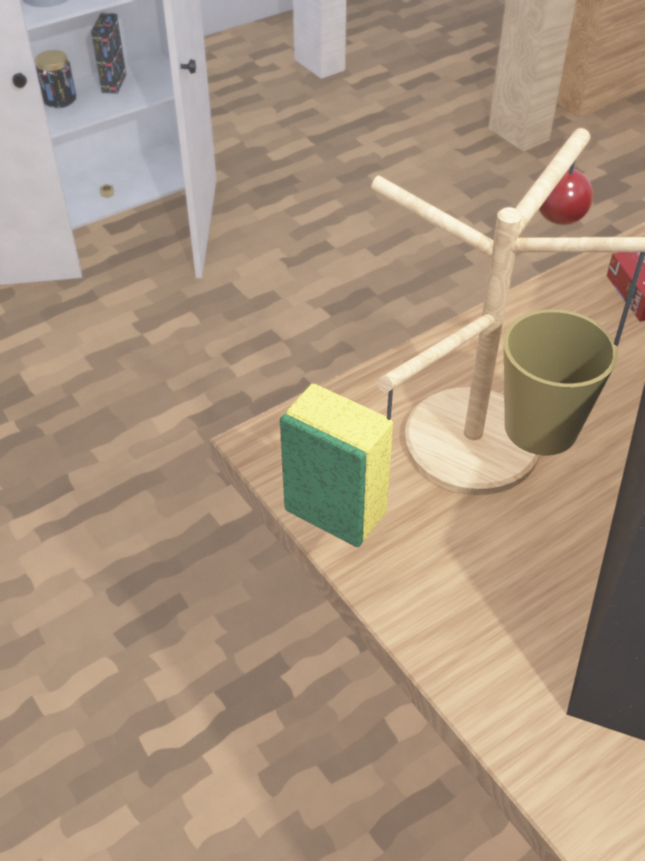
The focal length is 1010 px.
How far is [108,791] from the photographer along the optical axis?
1503mm

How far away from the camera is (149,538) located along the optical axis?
1.813 metres

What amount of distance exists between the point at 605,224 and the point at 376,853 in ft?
5.267

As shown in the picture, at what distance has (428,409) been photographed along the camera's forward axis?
838mm

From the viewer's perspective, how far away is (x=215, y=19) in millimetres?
3058

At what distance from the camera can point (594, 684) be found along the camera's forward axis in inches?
24.97

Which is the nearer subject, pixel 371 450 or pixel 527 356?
pixel 371 450

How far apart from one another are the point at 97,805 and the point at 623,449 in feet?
3.383

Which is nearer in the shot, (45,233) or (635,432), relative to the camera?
(635,432)

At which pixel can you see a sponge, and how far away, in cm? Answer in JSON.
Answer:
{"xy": [335, 463], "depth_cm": 61.0}

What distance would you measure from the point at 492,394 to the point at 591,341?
156 mm

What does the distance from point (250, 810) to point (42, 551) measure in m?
0.605

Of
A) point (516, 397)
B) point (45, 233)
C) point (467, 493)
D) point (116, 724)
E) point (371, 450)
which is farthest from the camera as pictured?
point (45, 233)

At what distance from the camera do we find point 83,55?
7.778ft

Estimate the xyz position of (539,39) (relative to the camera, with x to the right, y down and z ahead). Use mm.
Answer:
(521, -939, 2421)

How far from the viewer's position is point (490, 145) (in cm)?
266.7

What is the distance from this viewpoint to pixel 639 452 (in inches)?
26.74

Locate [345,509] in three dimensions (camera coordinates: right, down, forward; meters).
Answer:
(0.015, 0.050, 0.637)

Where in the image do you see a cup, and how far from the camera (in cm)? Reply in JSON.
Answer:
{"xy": [554, 359], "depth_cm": 73.0}
